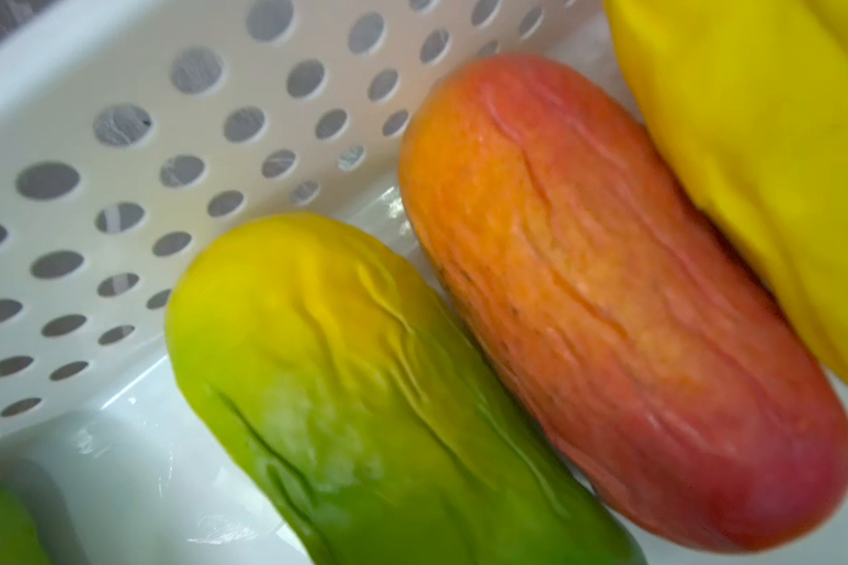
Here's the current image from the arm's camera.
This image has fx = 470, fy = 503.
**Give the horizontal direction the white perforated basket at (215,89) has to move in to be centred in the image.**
Right

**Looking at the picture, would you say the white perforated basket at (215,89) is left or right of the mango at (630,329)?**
Left

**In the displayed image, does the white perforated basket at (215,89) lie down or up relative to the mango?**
Up

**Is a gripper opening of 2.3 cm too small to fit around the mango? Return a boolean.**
True

